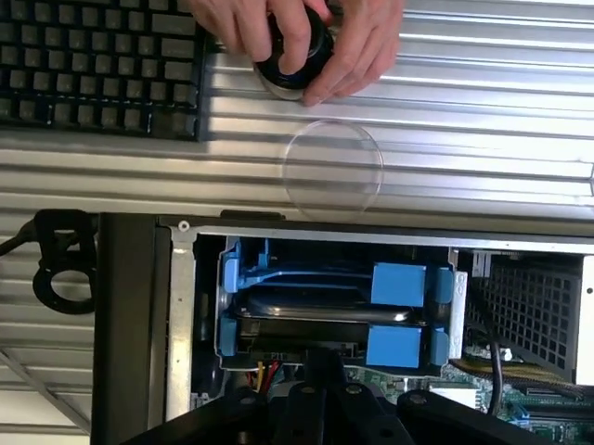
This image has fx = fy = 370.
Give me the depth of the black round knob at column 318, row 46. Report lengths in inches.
The camera is 11.3 in from the black round knob at column 318, row 46.

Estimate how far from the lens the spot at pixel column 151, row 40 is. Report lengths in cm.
About 30.0 cm.

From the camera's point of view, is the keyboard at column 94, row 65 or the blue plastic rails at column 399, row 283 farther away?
The keyboard sits farther back.

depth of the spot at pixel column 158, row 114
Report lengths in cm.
30.6 cm from the camera.

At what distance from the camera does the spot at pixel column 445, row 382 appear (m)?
I'd say 0.319 m.

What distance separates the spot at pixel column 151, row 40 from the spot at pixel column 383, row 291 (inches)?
Approximately 10.9 in.

